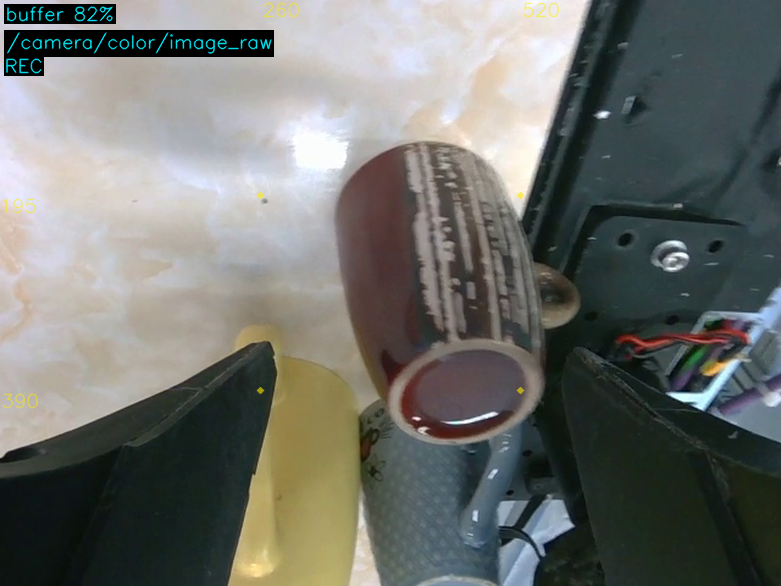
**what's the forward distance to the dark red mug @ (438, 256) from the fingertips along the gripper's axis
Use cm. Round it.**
2

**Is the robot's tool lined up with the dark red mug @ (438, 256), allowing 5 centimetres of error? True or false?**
true

